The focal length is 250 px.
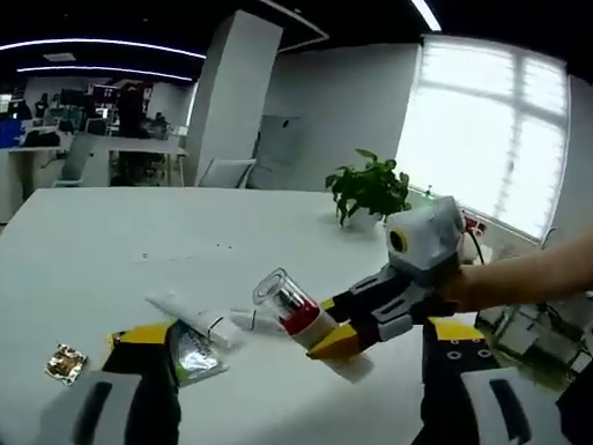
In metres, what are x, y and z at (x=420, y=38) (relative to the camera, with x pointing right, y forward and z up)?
(1.411, 1.921, 2.085)

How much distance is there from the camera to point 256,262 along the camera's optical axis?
0.604 metres

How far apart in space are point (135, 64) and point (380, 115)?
17.634ft

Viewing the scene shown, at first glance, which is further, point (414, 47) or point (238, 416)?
point (414, 47)

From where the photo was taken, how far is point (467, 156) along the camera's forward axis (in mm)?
1849

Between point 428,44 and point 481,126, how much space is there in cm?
113.7

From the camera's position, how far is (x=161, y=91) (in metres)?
4.882

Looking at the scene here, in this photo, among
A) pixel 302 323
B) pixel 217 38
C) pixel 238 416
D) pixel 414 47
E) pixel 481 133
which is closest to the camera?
pixel 302 323

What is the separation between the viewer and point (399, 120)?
228.5cm

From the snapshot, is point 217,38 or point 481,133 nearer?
point 481,133

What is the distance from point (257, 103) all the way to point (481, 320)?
3.562m

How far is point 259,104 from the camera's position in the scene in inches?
112.74

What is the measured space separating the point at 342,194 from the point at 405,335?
0.676 m

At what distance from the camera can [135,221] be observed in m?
0.630

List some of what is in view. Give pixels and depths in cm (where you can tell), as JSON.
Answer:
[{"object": "white table", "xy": [88, 272]}, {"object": "bottle", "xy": [293, 309], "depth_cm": 20.4}]

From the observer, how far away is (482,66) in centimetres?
150.5

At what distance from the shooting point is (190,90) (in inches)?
199.59

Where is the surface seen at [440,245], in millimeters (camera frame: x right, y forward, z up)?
(135, 199, -23)
